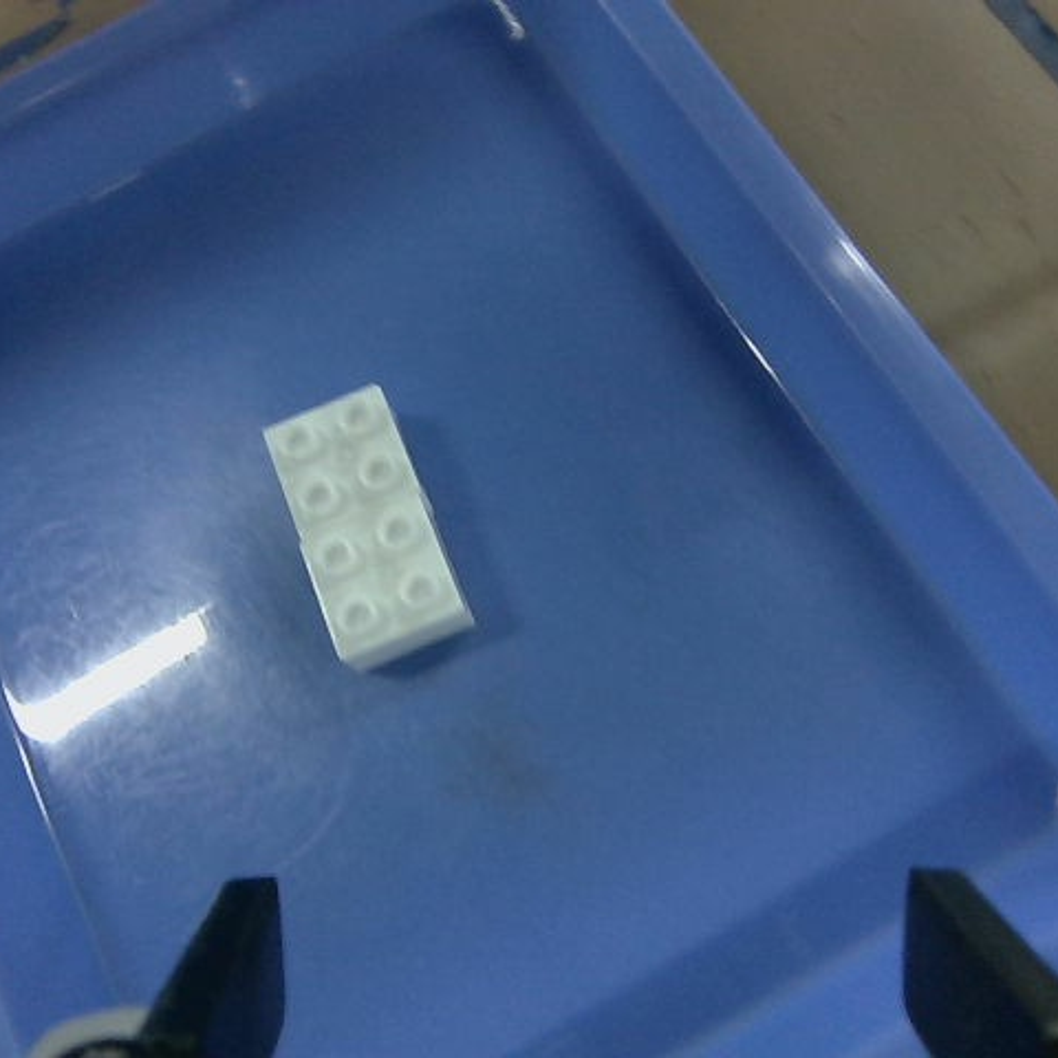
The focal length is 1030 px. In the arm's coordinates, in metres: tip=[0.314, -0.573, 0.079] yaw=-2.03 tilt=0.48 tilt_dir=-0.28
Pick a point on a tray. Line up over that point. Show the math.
Tray: pixel (799, 651)
Where the gripper would land: (600, 904)
Error right in the image ≈ 0.051 m
Error up in the image ≈ 0.057 m
Image right, in the arm's axes = (cos(yaw), sin(yaw)) = (cos(-2.03), sin(-2.03)) = (-0.443, -0.896)
Image up, in the arm's axes = (-sin(yaw), cos(yaw)) = (0.896, -0.443)
Move = error right · image right + error up · image up = 0.051 · (-0.443, -0.896) + 0.057 · (0.896, -0.443) = (0.028, -0.071) m
Target = tip + move = (0.314, -0.573) + (0.028, -0.071) = (0.342, -0.644) m
Distance to move = √(0.028² + (-0.071)²) = 0.076 m
Lined up to begin with (within 0.02 m)? 0.076 ≥ 0.02, so no
